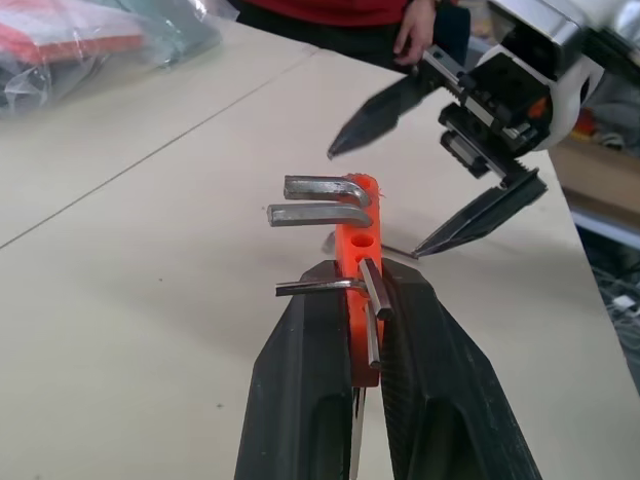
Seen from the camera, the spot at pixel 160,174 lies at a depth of 313 millimetres.
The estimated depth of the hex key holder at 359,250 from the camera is 88 millimetres.
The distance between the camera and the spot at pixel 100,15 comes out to 382 millimetres.
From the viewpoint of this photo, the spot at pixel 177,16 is 499 millimetres away.
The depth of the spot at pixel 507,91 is 202 millimetres.
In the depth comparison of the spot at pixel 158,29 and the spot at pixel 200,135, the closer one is the spot at pixel 200,135.
